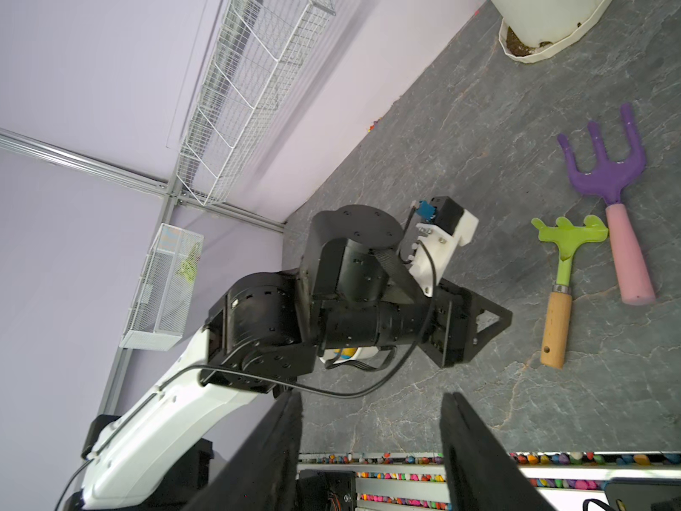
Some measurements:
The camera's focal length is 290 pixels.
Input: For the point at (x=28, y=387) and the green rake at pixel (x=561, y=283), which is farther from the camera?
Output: The point at (x=28, y=387).
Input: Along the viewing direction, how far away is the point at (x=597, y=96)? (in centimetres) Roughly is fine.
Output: ~34 cm.
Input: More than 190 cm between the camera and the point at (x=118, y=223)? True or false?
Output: False.
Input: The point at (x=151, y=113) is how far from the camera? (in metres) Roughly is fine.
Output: ~0.71 m.
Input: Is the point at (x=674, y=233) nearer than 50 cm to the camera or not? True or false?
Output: True.
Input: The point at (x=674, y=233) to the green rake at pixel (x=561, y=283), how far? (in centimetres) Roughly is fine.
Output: ~11 cm.
